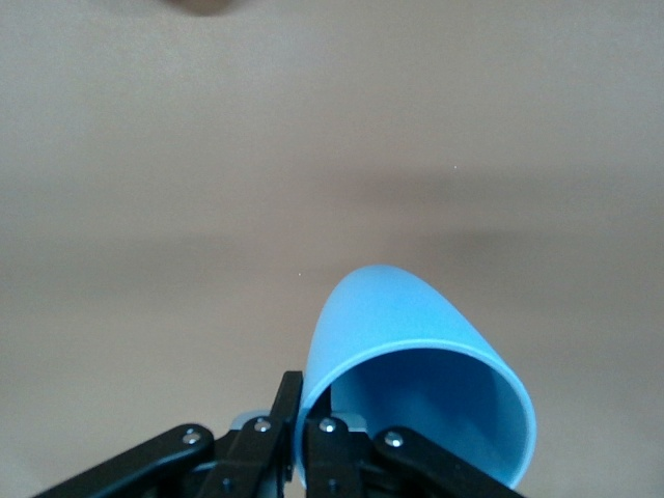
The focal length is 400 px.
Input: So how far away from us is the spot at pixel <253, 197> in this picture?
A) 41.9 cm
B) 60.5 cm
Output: A) 41.9 cm
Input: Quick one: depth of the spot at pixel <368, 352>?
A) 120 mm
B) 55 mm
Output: A) 120 mm
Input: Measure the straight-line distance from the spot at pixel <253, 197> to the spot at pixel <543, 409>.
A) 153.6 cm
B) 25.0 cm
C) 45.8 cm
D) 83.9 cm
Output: C) 45.8 cm
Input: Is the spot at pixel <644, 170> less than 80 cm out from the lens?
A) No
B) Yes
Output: B) Yes
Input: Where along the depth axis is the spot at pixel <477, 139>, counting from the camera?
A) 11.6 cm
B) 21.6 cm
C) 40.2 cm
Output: C) 40.2 cm
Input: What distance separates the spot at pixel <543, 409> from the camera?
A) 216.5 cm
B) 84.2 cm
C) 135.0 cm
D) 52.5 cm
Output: D) 52.5 cm
